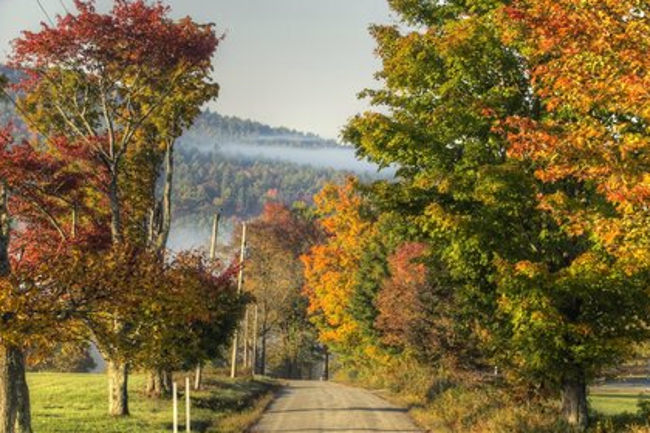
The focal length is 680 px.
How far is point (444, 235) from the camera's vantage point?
14086mm

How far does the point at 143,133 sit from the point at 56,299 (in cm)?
1358

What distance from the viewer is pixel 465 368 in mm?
23061

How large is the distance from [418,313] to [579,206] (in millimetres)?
17634

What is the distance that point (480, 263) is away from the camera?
556 inches

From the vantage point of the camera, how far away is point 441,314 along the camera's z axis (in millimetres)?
26876

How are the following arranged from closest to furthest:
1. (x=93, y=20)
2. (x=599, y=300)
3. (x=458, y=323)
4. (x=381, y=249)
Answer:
(x=599, y=300)
(x=93, y=20)
(x=458, y=323)
(x=381, y=249)

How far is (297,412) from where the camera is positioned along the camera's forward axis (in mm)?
26602

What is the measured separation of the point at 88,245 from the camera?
71.2 feet

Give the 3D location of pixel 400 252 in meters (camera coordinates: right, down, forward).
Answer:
(4.28, 2.09, 38.86)

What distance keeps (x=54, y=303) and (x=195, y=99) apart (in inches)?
491

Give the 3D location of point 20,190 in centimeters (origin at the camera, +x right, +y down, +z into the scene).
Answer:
(-890, -74, 2010)

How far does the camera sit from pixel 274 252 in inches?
2780

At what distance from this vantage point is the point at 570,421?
46.9 ft

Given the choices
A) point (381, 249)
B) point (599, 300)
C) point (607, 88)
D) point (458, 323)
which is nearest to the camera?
point (607, 88)

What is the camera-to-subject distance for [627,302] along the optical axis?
12633 mm

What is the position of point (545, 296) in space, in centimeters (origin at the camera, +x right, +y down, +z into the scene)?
(405, 147, 1247)

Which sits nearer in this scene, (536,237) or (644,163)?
(644,163)

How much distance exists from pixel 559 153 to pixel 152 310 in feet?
28.2

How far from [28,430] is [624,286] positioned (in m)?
11.8

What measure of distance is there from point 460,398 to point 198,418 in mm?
9073

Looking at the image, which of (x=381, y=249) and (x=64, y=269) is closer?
(x=64, y=269)
